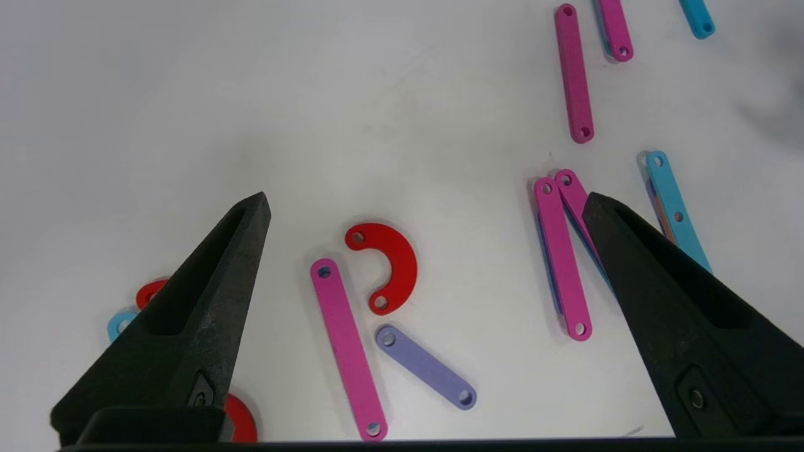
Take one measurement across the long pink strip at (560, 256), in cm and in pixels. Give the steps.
Physical size ≈ 12.9 cm
Endpoints: (542, 178), (581, 340)
Apparent size = √((581 − 542)² + (340 − 178)²) = 167 px
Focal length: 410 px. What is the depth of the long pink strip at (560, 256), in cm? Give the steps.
Depth = focal length × physical size ÷ apparent size = 410 × 12.9 ÷ 167 = 31.7 cm
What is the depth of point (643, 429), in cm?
31.7
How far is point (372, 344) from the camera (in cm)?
29.3
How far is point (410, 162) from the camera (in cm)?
31.9
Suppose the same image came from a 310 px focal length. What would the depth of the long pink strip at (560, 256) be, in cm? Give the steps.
Depth = focal length × physical size ÷ apparent size = 310 × 12.9 ÷ 167 = 23.9 cm
